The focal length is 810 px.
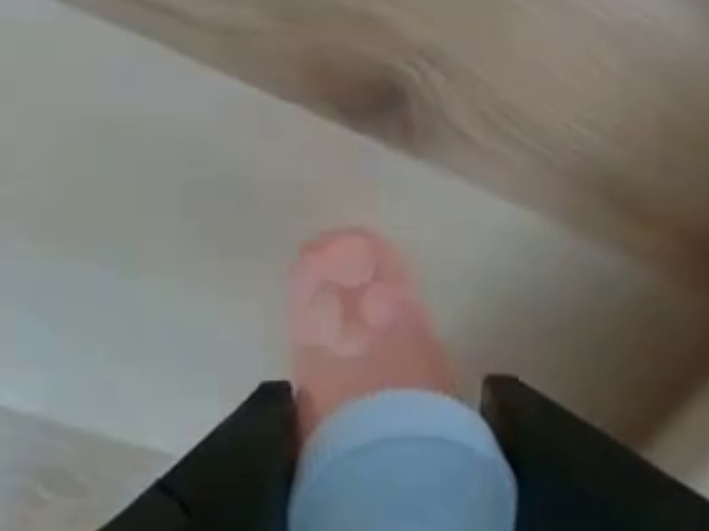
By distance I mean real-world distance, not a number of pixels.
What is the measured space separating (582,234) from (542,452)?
95mm

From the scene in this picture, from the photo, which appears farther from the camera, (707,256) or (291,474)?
(707,256)

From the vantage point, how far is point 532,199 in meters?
0.164

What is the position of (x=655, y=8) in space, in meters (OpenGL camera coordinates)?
(0.053, 0.046, -0.148)

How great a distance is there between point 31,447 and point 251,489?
0.125 metres

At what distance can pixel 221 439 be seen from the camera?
0.084 meters

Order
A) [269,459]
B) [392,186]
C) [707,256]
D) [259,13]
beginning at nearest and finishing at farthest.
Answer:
[269,459], [259,13], [392,186], [707,256]

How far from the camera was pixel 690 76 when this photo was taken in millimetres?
156

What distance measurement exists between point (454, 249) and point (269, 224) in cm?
3.9

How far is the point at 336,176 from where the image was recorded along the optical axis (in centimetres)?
15.5

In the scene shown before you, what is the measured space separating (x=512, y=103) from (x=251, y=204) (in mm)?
52

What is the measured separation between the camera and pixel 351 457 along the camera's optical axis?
81mm

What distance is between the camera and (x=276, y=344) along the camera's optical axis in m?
0.173

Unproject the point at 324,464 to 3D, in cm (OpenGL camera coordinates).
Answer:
(-0.3, -2.0, -8.1)

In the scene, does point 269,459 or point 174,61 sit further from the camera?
point 174,61

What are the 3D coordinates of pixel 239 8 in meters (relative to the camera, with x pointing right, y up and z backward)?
(-0.020, 0.043, -0.136)

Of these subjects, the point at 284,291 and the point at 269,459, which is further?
the point at 284,291

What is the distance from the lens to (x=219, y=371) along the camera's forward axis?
17.5cm

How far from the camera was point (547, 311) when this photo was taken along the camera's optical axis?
0.591ft

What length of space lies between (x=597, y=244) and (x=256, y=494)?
0.393ft

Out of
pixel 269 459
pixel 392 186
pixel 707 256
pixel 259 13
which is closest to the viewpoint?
pixel 269 459

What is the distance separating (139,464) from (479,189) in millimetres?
100

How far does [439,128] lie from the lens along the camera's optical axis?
0.153 meters
